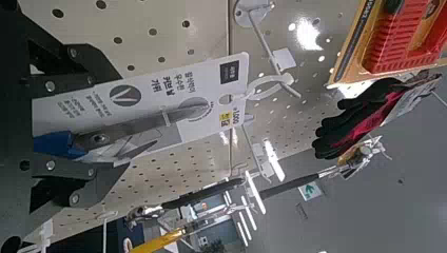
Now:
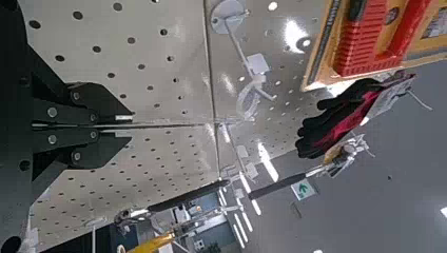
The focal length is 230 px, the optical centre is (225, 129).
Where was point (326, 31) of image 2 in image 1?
[360, 24]
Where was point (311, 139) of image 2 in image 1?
[330, 139]
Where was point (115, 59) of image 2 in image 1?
[135, 51]
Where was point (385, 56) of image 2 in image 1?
[419, 52]
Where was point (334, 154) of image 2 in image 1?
[349, 155]
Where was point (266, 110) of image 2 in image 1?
[282, 108]
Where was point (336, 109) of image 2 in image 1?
[357, 109]
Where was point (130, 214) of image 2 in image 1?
[144, 211]
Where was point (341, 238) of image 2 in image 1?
[348, 241]
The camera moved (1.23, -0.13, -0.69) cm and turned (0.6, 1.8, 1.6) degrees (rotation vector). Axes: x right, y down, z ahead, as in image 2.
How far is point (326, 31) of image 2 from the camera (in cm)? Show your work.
Match in image 1: (360, 24)
Lens distortion: small
Without the rotation = (360, 24) rotated by (-0.6, -1.8, -1.6) degrees = (347, 25)
Parallax in x = 347 - 326 = 21 px
Pixels from centre = 347 - 225 = 122 px
Depth = (focal length * move right - pixels from centre * move ahead) / parallax = (230 * 1.23 - 122 * (-0.69)) / 21 = (282.9 - (-84.18)) / 21 = 367.08 / 21 = 17.5 cm
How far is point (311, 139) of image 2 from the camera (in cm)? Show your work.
Match in image 1: (330, 139)
Lens distortion: small
Without the rotation = (330, 139) rotated by (-0.6, -1.8, -1.6) degrees = (322, 138)
Parallax in x = 322 - 311 = 11 px
Pixels from centre = 322 - 225 = 97 px
Depth = (focal length * move right - pixels from centre * move ahead) / parallax = (230 * 1.23 - 97 * (-0.69)) / 11 = (282.9 - (-66.93)) / 11 = 349.83 / 11 = 31.8 cm
